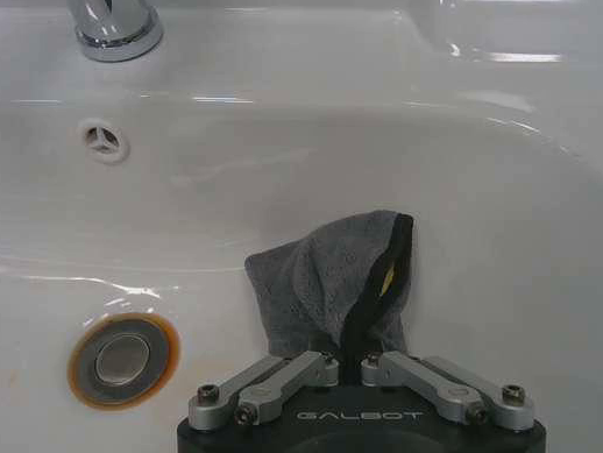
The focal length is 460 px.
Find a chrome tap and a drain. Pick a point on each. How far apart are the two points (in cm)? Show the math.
Chrome tap: pixel (119, 28), depth ≈ 25.1 cm
Drain: pixel (123, 360), depth ≈ 30.6 cm
Gap in the image plane ≈ 20.0 cm
Depth gap = 30.6 − 25.1 = 5.5 cm
Straight-line distance = √(gap in the image plane² + depth gap²) = √(20.0² + 5.5²) = 20.7 cm
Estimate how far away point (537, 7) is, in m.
0.25
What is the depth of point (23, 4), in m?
0.28
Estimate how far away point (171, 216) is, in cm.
30.4
